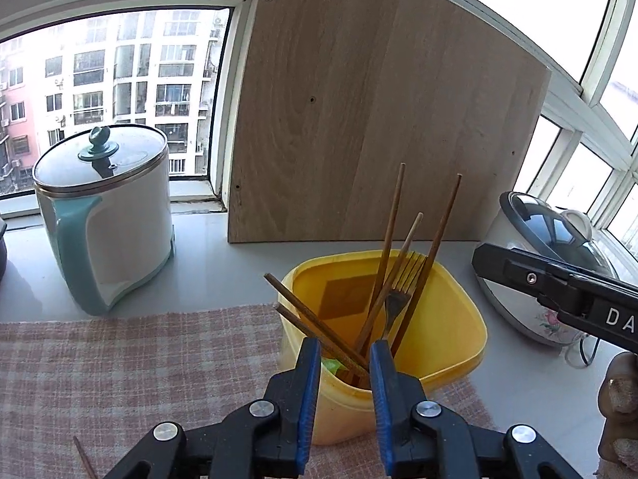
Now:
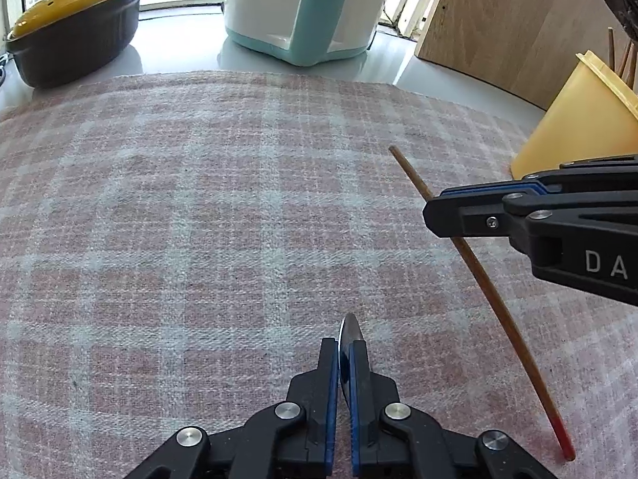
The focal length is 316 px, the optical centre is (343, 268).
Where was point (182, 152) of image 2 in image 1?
[33, 412]
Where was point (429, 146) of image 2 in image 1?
[188, 385]
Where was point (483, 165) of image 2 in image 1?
[244, 387]
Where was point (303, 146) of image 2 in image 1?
[93, 407]
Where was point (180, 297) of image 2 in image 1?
out of view
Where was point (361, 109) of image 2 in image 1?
[138, 356]
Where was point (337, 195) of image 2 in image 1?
[111, 448]
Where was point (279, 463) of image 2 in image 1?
on the gripper
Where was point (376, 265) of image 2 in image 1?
out of view
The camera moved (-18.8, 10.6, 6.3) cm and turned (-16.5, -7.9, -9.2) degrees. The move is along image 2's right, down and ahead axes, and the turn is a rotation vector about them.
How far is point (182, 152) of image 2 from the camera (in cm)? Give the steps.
Same point in image 1: (33, 412)
Lens distortion: too large to triangulate
Depth by eye ≈ 16.8 cm
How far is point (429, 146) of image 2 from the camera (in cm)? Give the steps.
Same point in image 1: (188, 385)
Lens distortion: too large to triangulate
Depth by eye ≈ 23.3 cm
